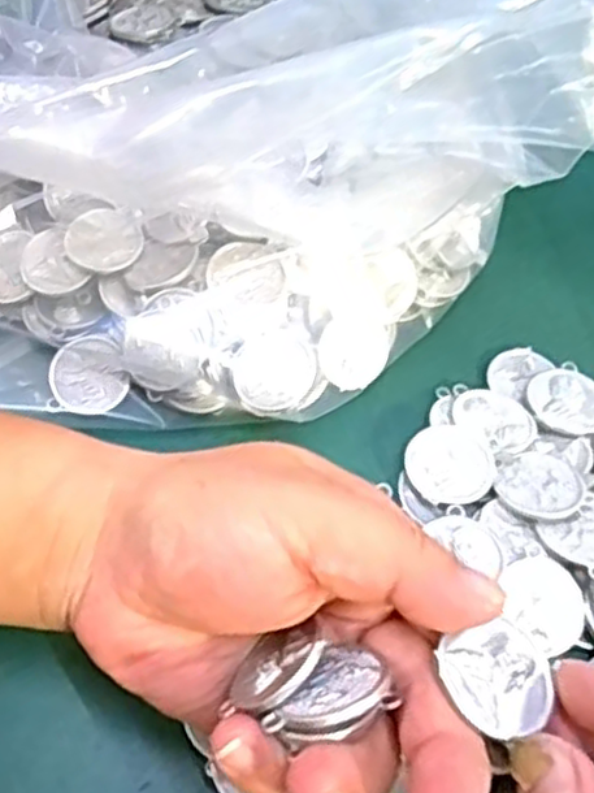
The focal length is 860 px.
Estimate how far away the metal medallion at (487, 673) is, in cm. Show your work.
Edges: (480, 625), (522, 740)
Physical span: about 2.9 cm
Span in pixels = sqrt((522 - 480)^2 + (740 - 625)^2) = 122 px
Depth = focal length * physical span / span in pixels = 860 * 2.9 / 122 = 20.4 cm
